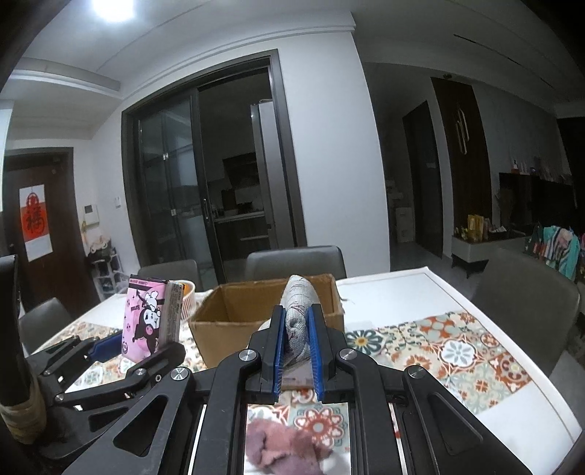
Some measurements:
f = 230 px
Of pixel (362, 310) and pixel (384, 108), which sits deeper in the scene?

pixel (384, 108)

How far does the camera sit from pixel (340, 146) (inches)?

53.6

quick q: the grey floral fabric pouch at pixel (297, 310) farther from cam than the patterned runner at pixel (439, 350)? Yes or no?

no

